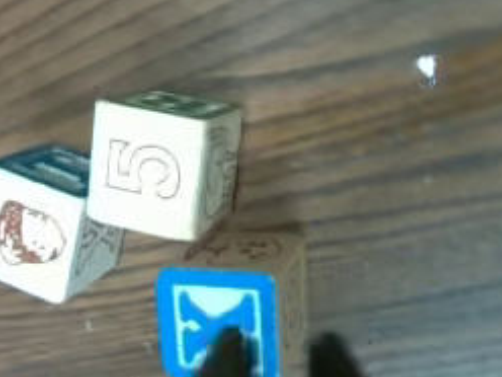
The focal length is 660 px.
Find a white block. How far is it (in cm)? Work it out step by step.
Pixel: (162, 171)
Endpoints: (89, 158), (236, 170)
Apparent size = sqrt((236 - 89)**2 + (170 - 158)**2) = 147 px
True size ~ 3.8 cm
Depth = focal length * true size / apparent size = 660 * 3.8 / 147 = 17.1 cm
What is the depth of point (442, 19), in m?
0.166
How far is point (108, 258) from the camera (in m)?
0.192
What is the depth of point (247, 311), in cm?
15.4
